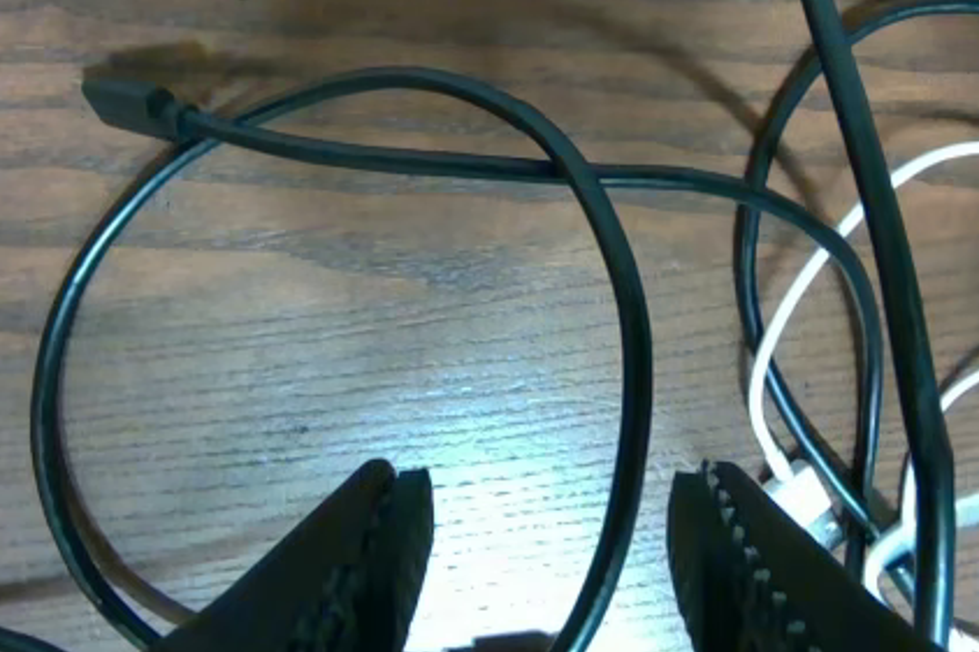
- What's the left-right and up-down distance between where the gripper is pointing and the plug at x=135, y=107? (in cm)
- left 8.7 cm; up 2.8 cm
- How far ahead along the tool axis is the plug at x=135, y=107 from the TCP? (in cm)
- roughly 8.3 cm
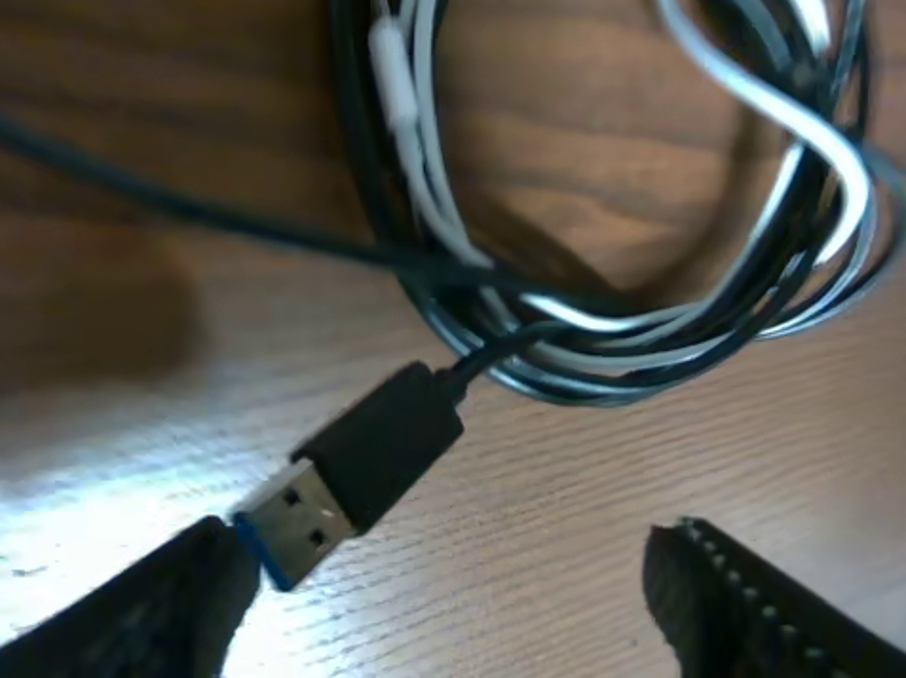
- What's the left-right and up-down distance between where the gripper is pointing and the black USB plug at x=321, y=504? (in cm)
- left 1.8 cm; up 1.3 cm
